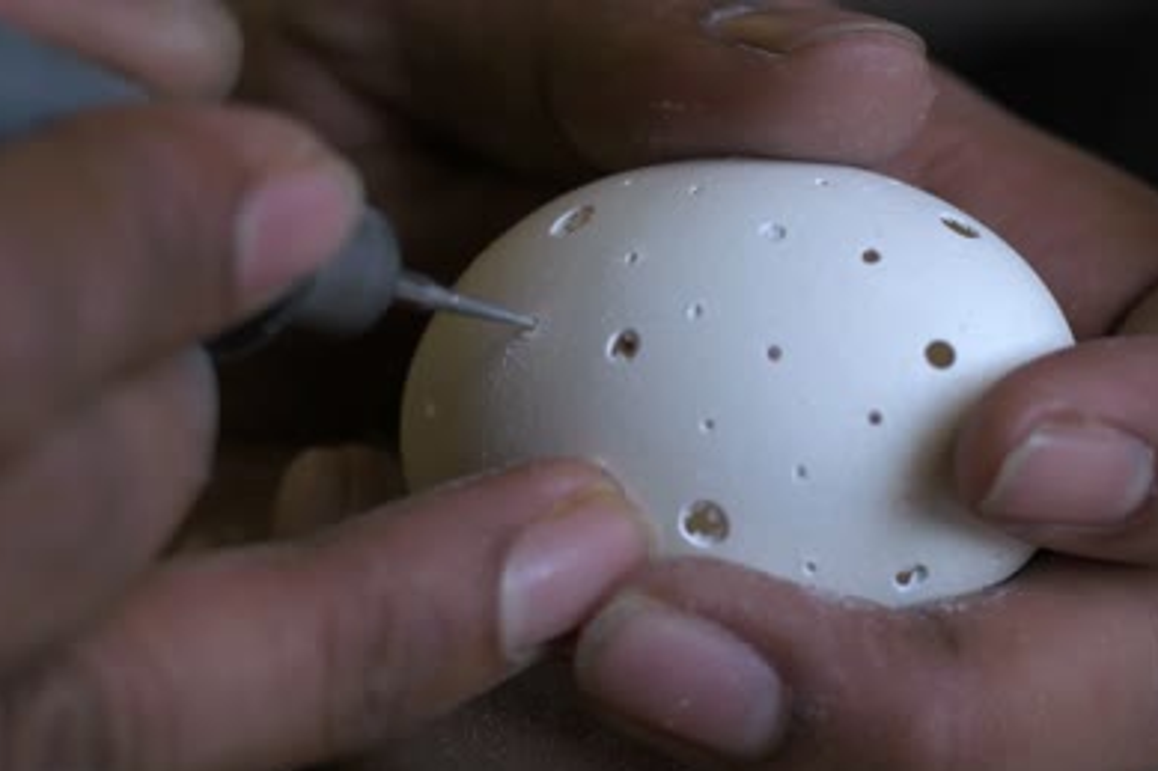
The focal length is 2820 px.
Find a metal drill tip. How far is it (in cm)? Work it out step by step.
Position in the image: (456, 302)
Edges: (400, 284), (534, 325)
Apparent span = √((534 - 400)² + (325 - 284)²) = 140 px
True span ≈ 1.2 cm
Distance from the camera = focal length · true span / apparent span = 2820 · 1.2 / 140 = 24.2 cm
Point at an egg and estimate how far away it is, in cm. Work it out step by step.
Position in the image: (748, 364)
Edges: (433, 328), (1064, 346)
Apparent span = √((1064 - 433)² + (346 - 328)²) = 631 px
True span ≈ 5.6 cm
Distance from the camera = focal length · true span / apparent span = 2820 · 5.6 / 631 = 25.0 cm
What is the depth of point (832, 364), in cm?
24.5
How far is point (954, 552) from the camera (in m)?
0.25
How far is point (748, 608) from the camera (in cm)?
24.6
